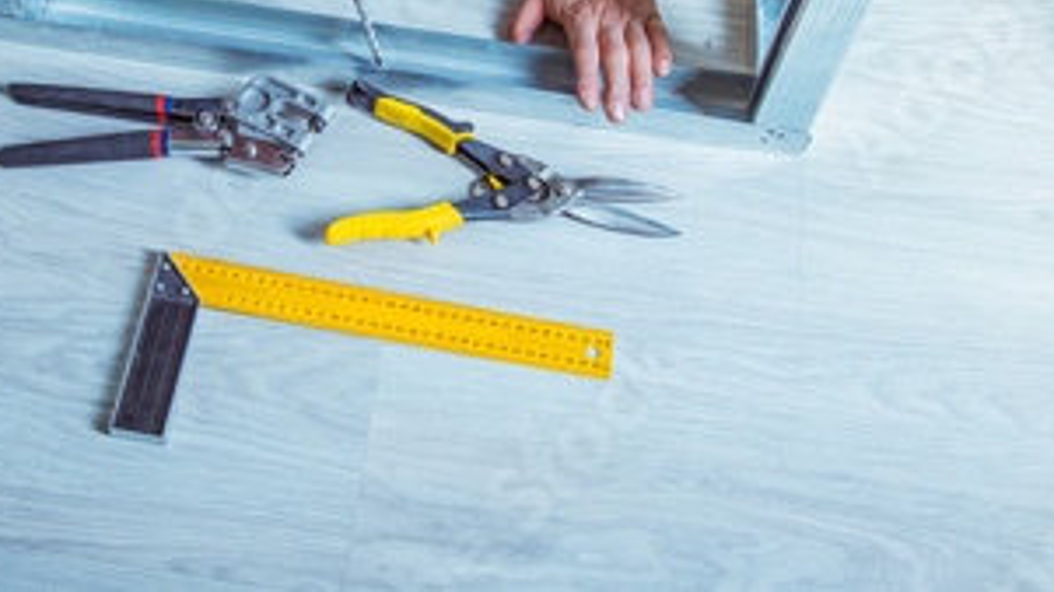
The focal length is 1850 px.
| max dimension of the yellow carpenter square at <400, 317> | 282 mm |
